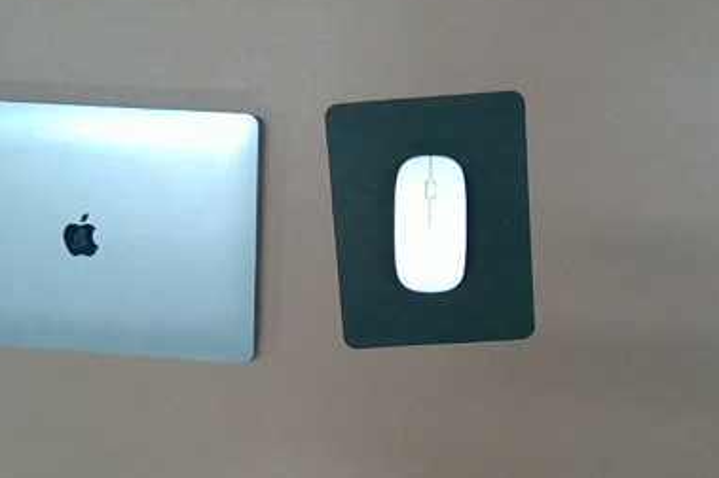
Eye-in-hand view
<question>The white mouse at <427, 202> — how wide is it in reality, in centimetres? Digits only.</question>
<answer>5.7</answer>
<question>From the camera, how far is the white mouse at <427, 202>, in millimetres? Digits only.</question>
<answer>598</answer>
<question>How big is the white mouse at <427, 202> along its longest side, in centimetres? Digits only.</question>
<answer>11.2</answer>
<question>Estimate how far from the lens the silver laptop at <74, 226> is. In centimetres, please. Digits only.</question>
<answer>62.3</answer>
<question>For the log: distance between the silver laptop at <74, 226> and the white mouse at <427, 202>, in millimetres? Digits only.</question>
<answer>301</answer>
